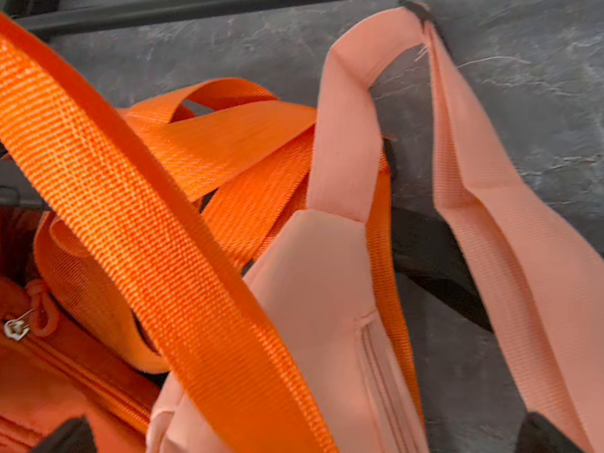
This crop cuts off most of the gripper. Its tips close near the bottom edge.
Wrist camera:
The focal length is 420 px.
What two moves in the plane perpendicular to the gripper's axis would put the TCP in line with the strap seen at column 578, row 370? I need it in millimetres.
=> Right 104 mm / down 35 mm
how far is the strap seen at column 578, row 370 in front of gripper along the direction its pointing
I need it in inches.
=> About 2.1 in
